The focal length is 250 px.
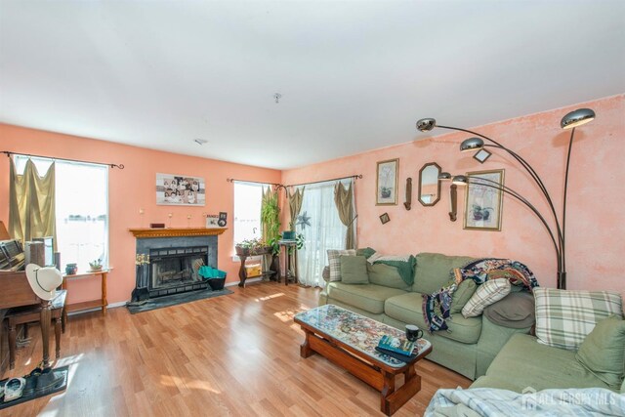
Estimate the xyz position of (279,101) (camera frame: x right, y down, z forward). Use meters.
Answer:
(-0.31, -1.02, 2.35)

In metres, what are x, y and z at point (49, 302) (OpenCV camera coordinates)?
(-2.38, 0.85, 2.23)

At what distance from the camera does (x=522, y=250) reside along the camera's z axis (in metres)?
2.64

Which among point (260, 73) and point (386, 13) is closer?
point (386, 13)

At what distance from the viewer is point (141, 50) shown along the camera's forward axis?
1664 millimetres

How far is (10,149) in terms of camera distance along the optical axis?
3.09 meters

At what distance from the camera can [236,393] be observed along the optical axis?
2008mm

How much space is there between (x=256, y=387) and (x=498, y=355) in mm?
1899

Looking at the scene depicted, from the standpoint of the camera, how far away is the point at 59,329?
2.49 meters

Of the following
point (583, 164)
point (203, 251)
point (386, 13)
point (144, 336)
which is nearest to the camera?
point (386, 13)

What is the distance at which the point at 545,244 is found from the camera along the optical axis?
252 centimetres

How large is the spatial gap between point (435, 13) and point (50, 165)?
15.2ft

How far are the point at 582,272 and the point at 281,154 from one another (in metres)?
4.04

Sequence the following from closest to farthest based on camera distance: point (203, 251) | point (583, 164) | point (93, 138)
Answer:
point (583, 164) < point (93, 138) < point (203, 251)

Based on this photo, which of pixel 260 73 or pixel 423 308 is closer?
pixel 260 73

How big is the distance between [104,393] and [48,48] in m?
2.57

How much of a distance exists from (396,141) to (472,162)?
1.02 meters

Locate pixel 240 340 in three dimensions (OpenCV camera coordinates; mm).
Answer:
(-825, 1516, 2842)

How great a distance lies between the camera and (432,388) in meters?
2.11

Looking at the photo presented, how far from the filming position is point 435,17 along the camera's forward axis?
1.37 metres

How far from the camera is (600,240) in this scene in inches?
88.0

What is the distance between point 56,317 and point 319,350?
2701 mm

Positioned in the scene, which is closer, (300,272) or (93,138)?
(93,138)
